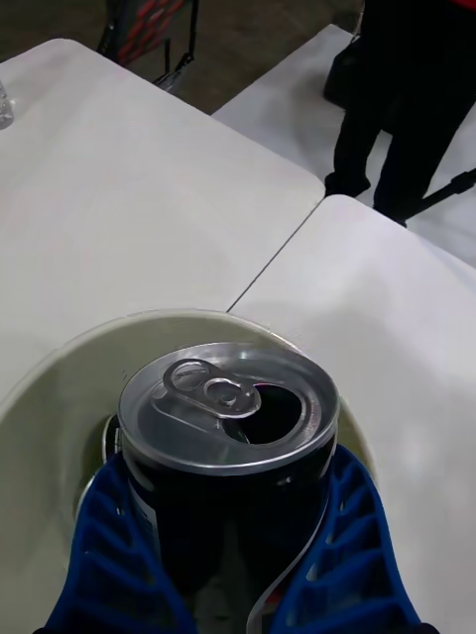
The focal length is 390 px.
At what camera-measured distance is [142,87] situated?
0.696 m

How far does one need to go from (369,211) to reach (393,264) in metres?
0.102

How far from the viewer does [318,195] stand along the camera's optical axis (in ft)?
2.017

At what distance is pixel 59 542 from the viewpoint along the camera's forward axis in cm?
27.2

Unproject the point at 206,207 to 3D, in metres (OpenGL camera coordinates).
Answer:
(-0.045, 0.166, -0.580)

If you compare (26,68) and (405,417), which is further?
(26,68)

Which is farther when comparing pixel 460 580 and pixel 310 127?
pixel 310 127

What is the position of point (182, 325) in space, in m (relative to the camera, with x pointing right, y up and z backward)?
(-0.034, -0.004, -0.249)

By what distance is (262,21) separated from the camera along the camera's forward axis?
2.302 meters

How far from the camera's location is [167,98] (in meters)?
0.691

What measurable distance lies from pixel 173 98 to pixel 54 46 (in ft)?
0.844

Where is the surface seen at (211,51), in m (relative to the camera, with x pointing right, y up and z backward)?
(-0.137, 1.466, -2.109)

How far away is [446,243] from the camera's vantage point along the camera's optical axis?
1.736m

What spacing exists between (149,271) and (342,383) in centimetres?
28.6

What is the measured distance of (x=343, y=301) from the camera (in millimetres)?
527

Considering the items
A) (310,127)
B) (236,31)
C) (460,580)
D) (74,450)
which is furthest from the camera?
(236,31)

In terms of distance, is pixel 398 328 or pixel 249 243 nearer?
pixel 398 328

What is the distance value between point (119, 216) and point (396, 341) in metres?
0.417

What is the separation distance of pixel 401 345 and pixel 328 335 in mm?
97

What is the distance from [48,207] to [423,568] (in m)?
0.633

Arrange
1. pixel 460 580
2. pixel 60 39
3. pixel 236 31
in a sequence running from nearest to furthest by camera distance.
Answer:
pixel 460 580 → pixel 60 39 → pixel 236 31

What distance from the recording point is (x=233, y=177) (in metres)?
0.615

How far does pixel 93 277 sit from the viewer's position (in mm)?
504
